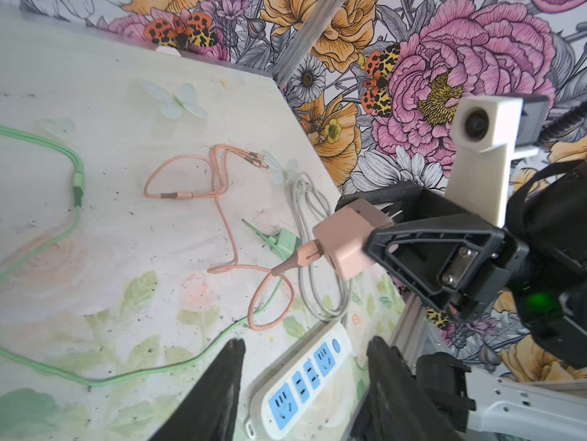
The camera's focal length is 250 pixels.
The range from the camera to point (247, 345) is 0.350 metres.
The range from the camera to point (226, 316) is 0.349 metres.
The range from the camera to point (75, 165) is 0.317 metres.
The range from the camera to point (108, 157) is 0.345 metres.
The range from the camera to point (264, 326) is 0.372 metres.
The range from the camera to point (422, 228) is 0.150 metres.
